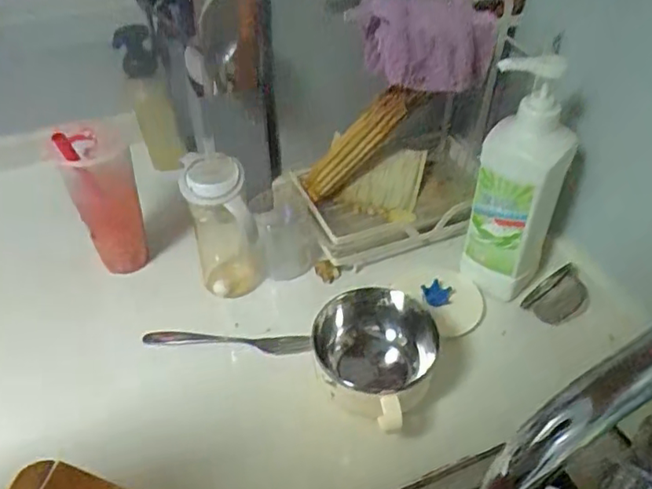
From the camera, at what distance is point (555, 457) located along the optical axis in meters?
0.243

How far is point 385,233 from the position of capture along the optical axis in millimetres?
727

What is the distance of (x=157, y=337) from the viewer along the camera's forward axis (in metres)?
0.653

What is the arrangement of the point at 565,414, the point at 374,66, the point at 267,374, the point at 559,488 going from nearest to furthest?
the point at 565,414 → the point at 559,488 → the point at 267,374 → the point at 374,66

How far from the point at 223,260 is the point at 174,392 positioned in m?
0.181

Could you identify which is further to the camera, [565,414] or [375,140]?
[375,140]

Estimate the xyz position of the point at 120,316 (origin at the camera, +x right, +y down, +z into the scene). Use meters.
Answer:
(-0.242, 0.085, 0.694)

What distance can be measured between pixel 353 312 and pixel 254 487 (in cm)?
34.5

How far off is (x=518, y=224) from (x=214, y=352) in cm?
36.3

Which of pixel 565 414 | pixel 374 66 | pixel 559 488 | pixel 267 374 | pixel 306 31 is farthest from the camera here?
pixel 374 66

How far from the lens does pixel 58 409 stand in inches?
30.01

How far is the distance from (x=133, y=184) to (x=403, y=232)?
327 mm

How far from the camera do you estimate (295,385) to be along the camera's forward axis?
2.263ft

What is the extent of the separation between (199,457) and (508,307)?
43.5 cm

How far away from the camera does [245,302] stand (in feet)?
2.280

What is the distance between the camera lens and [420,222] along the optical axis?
2.467 feet

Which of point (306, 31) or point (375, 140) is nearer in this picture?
point (306, 31)

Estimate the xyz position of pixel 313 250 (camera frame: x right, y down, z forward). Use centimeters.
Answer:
(-1.6, 0.8, 75.8)

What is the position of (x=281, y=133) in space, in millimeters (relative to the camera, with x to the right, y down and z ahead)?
(-68, -170, 897)

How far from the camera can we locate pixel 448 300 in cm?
68.6

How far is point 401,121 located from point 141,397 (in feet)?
1.569

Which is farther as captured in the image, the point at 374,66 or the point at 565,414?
the point at 374,66

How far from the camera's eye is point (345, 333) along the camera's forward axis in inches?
23.49
